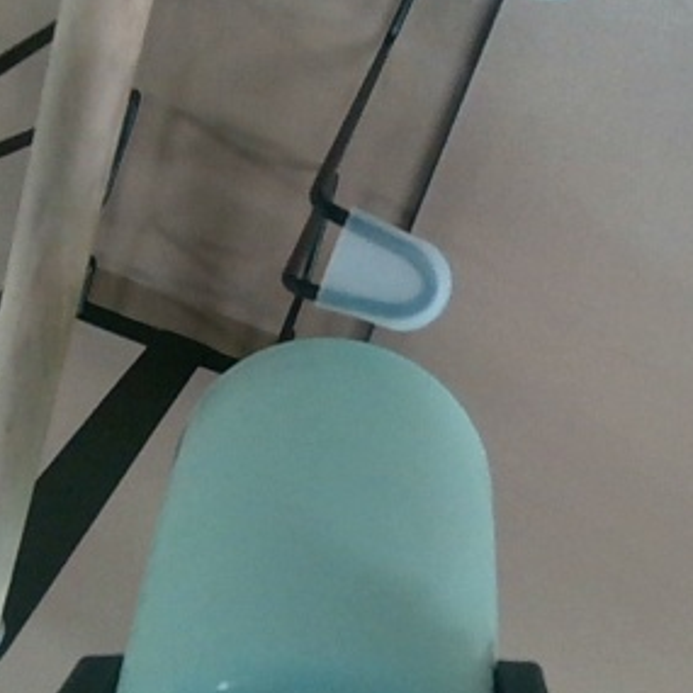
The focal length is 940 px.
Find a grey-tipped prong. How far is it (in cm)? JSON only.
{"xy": [385, 275], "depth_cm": 18.4}
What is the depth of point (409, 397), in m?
0.187
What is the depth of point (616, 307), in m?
0.338
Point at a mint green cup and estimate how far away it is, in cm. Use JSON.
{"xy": [300, 652], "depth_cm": 12.6}
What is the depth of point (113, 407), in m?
0.306
